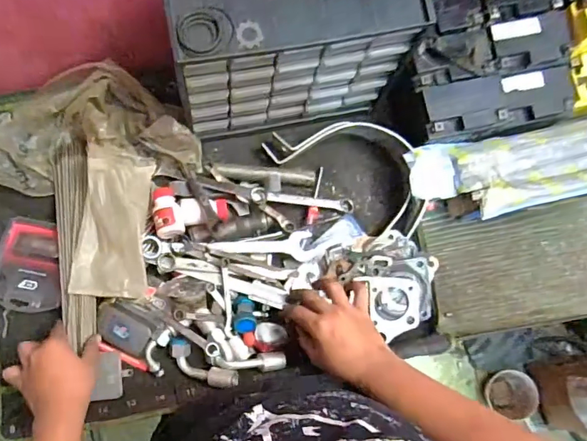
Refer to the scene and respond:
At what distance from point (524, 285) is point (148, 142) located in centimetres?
60.0

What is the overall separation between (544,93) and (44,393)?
0.78 metres

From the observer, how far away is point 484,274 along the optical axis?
74.5cm

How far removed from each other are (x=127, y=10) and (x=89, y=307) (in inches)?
15.77

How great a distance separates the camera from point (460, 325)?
0.71 metres

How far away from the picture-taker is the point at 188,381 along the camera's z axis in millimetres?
619

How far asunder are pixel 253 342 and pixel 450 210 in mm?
358

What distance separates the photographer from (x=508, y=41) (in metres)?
0.72

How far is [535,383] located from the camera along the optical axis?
55.29 inches

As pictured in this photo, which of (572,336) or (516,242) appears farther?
(572,336)

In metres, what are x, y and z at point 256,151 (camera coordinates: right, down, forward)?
(-0.064, -0.103, 0.735)

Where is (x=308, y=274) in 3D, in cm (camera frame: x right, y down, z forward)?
(1.7, 8.3, 68.7)

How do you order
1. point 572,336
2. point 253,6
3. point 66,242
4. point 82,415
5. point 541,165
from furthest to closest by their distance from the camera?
point 572,336
point 541,165
point 66,242
point 253,6
point 82,415

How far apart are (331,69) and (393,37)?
0.08 metres

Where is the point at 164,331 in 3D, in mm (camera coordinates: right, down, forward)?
(-185, 159, 622)

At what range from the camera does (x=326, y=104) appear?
723mm

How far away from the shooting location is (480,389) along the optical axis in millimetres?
1446

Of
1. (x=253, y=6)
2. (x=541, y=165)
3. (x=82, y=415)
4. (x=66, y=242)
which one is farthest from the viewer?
(x=541, y=165)

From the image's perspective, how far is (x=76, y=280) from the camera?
0.60 m

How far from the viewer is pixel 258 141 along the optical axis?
733 mm

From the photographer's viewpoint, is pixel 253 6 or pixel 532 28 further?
pixel 532 28

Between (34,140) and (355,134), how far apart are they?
48.1 centimetres

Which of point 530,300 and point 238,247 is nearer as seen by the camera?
point 238,247
